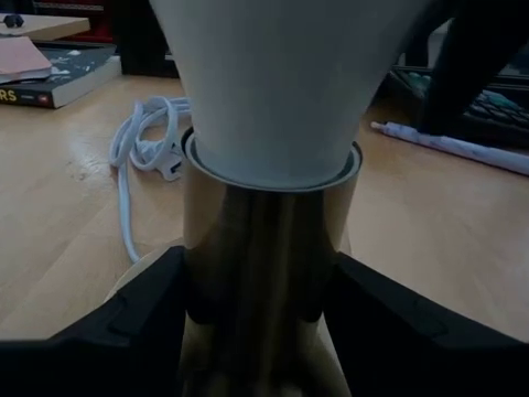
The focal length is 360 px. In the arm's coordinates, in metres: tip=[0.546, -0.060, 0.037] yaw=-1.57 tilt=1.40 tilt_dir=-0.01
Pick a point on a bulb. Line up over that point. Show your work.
Bulb: pixel (272, 76)
Going straight down, the gripper lands at: (243, 336)
Gap right in the image ≈ -0.005 m (measured in the arm's xy plane; from this camera angle, the point appears right of the landing spot)
Gap up in the image ≈ -0.024 m (measured in the arm's xy plane; from this camera angle, the point appears above the landing spot)
Image right, in the arm's axes = (cos(yaw), sin(yaw)) = (cos(-1.57), sin(-1.57)) = (0.001, -1.000)
Image up, in the arm's axes = (-sin(yaw), cos(yaw)) = (1.000, 0.001)
Move = gap right · image right + gap up · image up = -0.005 · (0.001, -1.000) + (-0.024) · (1.000, 0.001) = (-0.024, 0.005) m
New position = tip + move = (0.546, -0.060) + (-0.024, 0.005) = (0.522, -0.055) m
Length of the move = √((-0.024)² + 0.005²) = 0.025 m
Already lined up (within 0.02 m)? 0.025 ≥ 0.02, so no
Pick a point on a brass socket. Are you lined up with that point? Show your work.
Brass socket: pixel (265, 275)
Going straight down, the gripper lands at: (243, 336)
Gap right in the image ≈ -0.001 m
Gap up in the image ≈ -0.024 m (measured in the arm's xy plane; from this camera angle, the point appears above the landing spot)
Image right, in the arm's axes = (cos(yaw), sin(yaw)) = (cos(-1.57), sin(-1.57)) = (0.001, -1.000)
Image up, in the arm's axes = (-sin(yaw), cos(yaw)) = (1.000, 0.001)
Move = gap right · image right + gap up · image up = -0.001 · (0.001, -1.000) + (-0.024) · (1.000, 0.001) = (-0.024, 0.001) m
New position = tip + move = (0.546, -0.060) + (-0.024, 0.001) = (0.522, -0.059) m
Length of the move = √((-0.024)² + 0.001²) = 0.024 m
Lined up (within 0.02 m)? 0.024 ≥ 0.02, so no
